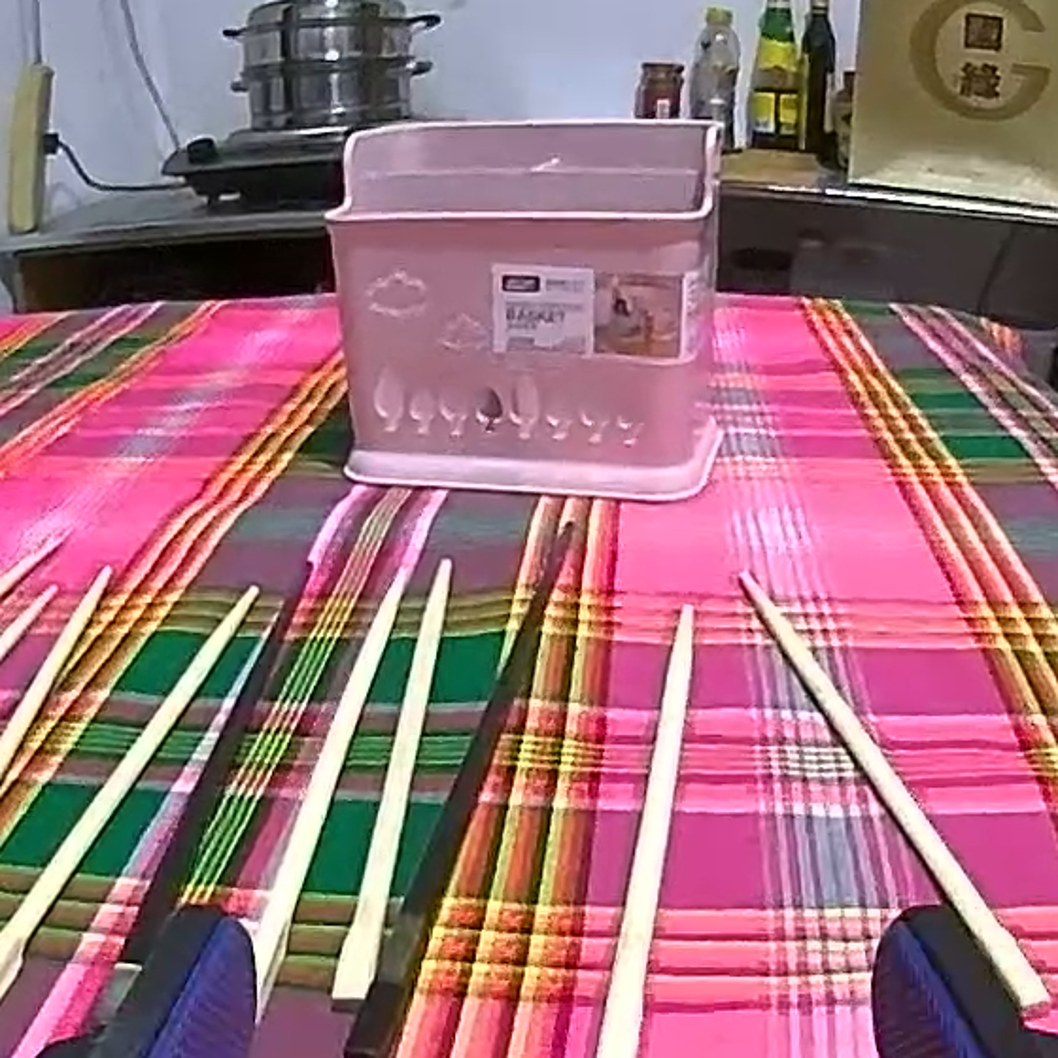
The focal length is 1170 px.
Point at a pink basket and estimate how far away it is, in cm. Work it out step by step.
Position in the image: (526, 274)
Opposite edges: (341, 312), (710, 310)
Size in the image = √((710 - 341)² + (312 - 310)²) = 369 px
Real size ≈ 14.2 cm
Depth = focal length · real size / size in the image = 1170 · 14.2 / 369 = 45.0 cm
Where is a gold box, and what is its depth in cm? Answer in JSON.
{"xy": [977, 44], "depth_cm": 112.7}
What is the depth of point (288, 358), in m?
0.649
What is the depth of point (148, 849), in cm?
26.0
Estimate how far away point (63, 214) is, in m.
1.494
